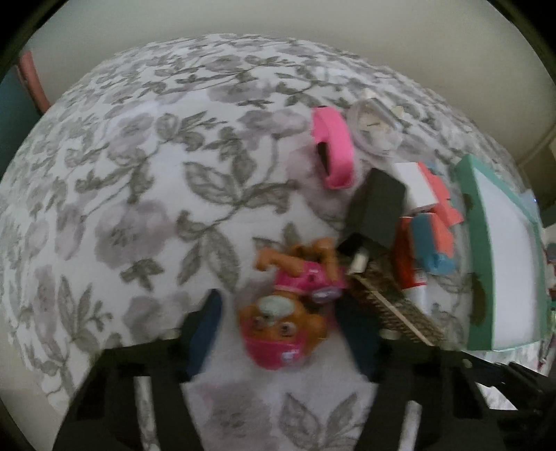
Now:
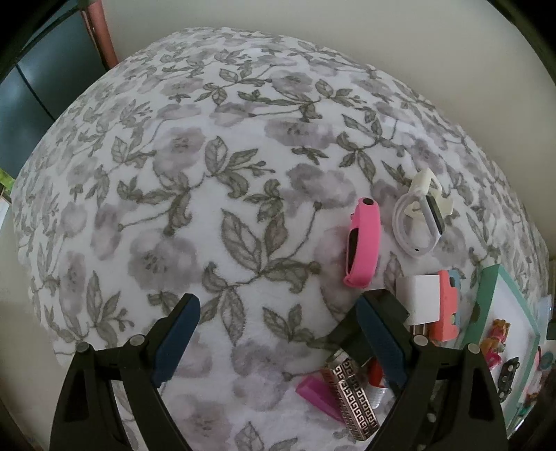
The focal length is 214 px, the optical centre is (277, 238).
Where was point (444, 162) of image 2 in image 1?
[382, 90]
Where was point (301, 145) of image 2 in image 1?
[245, 99]
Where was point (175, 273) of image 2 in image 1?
[146, 236]
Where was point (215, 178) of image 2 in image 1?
[171, 141]
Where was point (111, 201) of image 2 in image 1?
[70, 200]
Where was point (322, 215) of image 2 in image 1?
[283, 142]
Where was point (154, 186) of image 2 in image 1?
[111, 169]
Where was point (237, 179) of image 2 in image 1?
[192, 136]
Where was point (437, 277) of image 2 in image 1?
[415, 164]
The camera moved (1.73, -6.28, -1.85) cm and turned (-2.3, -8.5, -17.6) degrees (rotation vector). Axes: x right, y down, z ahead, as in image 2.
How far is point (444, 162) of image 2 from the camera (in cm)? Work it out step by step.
In image 1: (382, 90)
Lens distortion: too large to triangulate
Depth by eye ≈ 21.6 cm
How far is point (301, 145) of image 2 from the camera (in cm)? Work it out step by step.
In image 1: (245, 99)
Lens distortion: too large to triangulate
Depth by eye ≈ 21.0 cm
